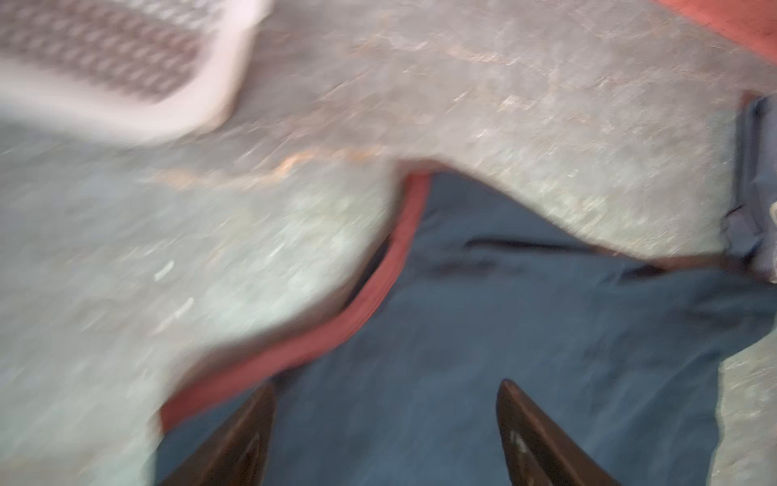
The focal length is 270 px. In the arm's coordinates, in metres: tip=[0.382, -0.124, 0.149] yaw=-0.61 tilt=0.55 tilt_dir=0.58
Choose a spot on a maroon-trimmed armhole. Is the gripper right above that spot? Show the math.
Maroon-trimmed armhole: pixel (306, 346)
Spot straight below the gripper: (347, 316)
Error right in the image ≈ -0.032 m
Error up in the image ≈ -0.020 m
Image right, in the arm's axes = (cos(yaw), sin(yaw)) = (cos(-0.61), sin(-0.61)) = (0.820, -0.573)
Image up, in the arm's axes = (-sin(yaw), cos(yaw)) = (0.573, 0.820)
Move = error right × image right + error up × image up = -0.032 × (0.820, -0.573) + (-0.020) × (0.573, 0.820) = (-0.038, 0.002) m
Goal = tip + move = (0.382, -0.124) + (-0.038, 0.002) = (0.344, -0.122) m
Distance to move = √((-0.038)² + 0.002²) = 0.038 m
Lined up (within 0.02 m)? 0.038 ≥ 0.02, so no
